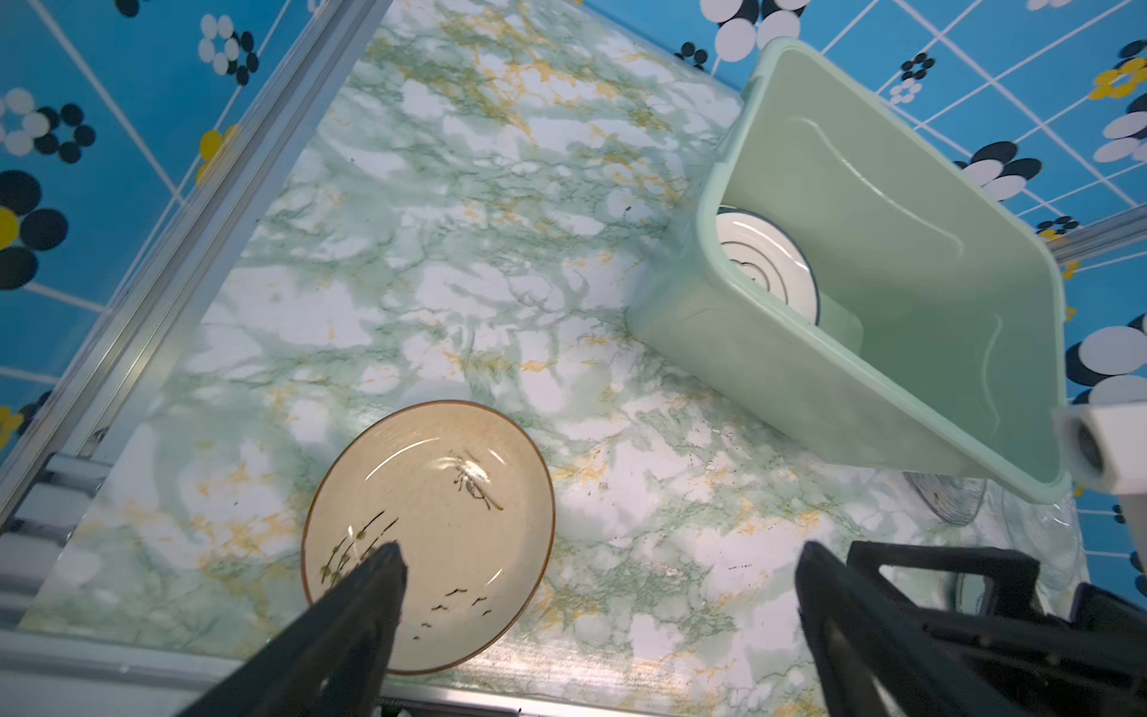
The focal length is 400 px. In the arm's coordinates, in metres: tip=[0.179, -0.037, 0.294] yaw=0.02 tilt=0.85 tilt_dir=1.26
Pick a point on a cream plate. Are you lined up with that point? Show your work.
Cream plate: at (439, 481)
Where the gripper would land if lowered straight down: (478, 504)
Offset right in the image ≈ -0.034 m
Offset up in the image ≈ 0.017 m
Image right, in the arm's axes = (cos(yaw), sin(yaw)) = (cos(0.02), sin(0.02)) = (1.000, 0.020)
Image up, in the arm's axes = (-sin(yaw), cos(yaw)) = (-0.020, 1.000)
Move = offset right * image right + offset up * image up = -0.034 * (1.000, 0.020) + 0.017 * (-0.020, 1.000) = (-0.034, 0.016) m
New position = tip + move = (0.179, -0.037) + (-0.034, 0.016) = (0.145, -0.021) m
Length of the move = sqrt((-0.034)^2 + 0.016^2) = 0.038 m
Lined up (within 0.02 m)? 0.038 >= 0.02, so no
